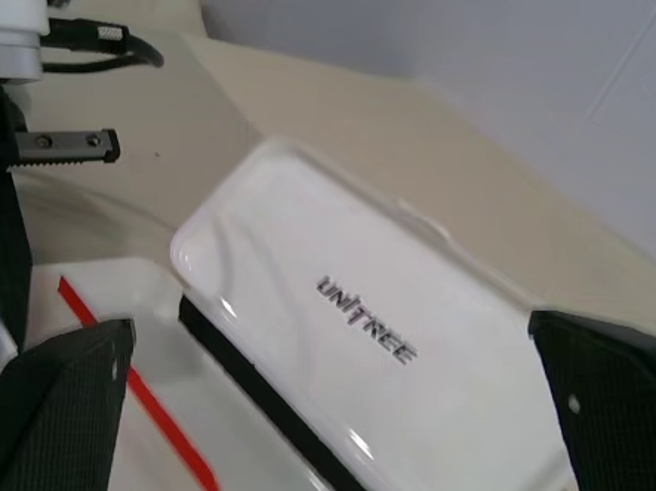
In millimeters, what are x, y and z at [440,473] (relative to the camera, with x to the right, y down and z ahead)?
(44, 89, 224)

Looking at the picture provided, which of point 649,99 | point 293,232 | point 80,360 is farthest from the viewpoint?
point 649,99

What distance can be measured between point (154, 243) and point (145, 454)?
0.145 meters

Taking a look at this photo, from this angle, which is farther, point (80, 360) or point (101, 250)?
point (101, 250)

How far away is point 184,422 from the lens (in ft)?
0.761

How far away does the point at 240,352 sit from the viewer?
262 millimetres

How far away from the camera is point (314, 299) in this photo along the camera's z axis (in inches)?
10.52

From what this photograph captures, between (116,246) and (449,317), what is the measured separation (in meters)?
0.183

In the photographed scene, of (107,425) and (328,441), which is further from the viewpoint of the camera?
(328,441)

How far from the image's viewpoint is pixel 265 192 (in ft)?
0.984

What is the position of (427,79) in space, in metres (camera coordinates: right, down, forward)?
(0.135, -0.228, 0.832)

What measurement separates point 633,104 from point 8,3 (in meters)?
0.654

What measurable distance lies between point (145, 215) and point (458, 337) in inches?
8.03

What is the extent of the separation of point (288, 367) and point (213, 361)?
3.8cm

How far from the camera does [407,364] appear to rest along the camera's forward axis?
0.795ft

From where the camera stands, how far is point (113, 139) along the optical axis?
26.1cm

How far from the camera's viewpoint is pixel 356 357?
250 millimetres

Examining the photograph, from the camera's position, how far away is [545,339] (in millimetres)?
99

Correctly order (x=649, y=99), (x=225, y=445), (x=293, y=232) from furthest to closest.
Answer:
(x=649, y=99) > (x=293, y=232) > (x=225, y=445)

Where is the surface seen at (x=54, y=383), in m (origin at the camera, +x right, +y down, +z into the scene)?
(-0.033, 0.016, 0.067)

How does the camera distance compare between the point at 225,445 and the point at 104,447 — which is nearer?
the point at 104,447

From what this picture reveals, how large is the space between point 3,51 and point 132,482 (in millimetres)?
149

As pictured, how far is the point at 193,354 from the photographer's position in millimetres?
268
